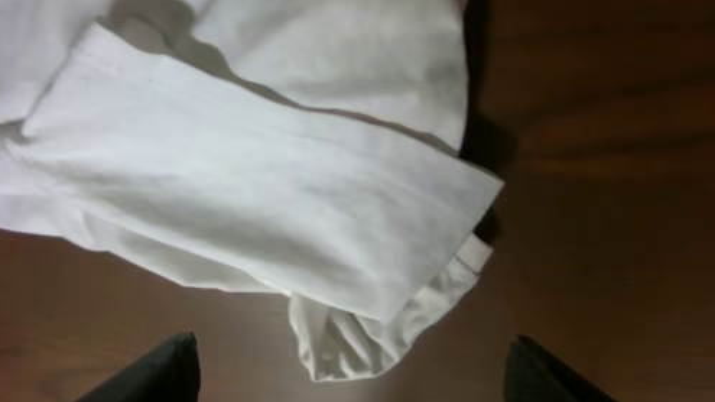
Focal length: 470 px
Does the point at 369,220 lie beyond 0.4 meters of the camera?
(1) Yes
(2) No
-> 2
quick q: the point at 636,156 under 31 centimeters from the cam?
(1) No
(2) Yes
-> 2
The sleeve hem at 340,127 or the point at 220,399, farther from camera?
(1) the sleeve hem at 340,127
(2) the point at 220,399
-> 2
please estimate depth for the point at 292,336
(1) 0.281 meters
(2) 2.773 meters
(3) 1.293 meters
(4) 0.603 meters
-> 1
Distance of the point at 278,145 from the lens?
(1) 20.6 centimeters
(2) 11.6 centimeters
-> 1
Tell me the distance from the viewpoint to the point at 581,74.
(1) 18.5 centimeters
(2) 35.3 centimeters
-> 1
